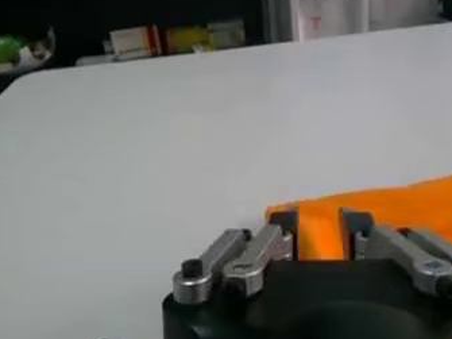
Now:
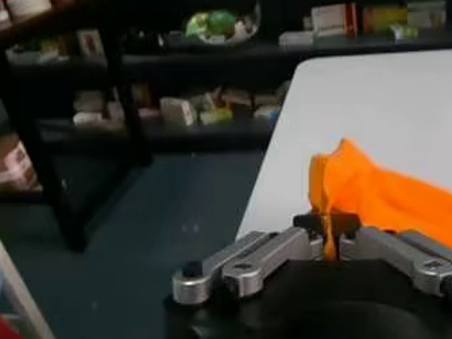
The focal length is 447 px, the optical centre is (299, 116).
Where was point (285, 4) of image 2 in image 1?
[79, 28]
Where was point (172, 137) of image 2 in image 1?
out of view
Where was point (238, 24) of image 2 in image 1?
[23, 50]
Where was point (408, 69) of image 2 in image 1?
[128, 75]
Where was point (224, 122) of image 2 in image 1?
hidden
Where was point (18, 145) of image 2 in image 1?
out of view
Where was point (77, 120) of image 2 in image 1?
out of view
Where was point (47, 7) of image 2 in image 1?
out of view
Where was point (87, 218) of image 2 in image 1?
out of view
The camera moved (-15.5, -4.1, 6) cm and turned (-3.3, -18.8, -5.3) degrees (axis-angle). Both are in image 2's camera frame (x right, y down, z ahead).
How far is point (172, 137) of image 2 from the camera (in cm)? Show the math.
Same point in image 1: out of view, so can't triangulate
Estimated depth ≈ 191.1 cm
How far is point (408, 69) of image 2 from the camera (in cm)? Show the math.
Same point in image 1: (128, 75)
Lens distortion: small
Corrected for the turn = (128, 75) rotated by (3.3, 18.8, 5.3) degrees = (287, 44)
Parallax in x = 287 - 408 = -121 px
Pixels from centre = 287 - 299 = -12 px
Depth = (focal length * move right - pixels from centre * move ahead) / parallax = (447 * (-15.5) - (-12) * 6) / (-121) = (-6928.5 - (-72)) / (-121) = -6856.5 / (-121) = 56.7 cm
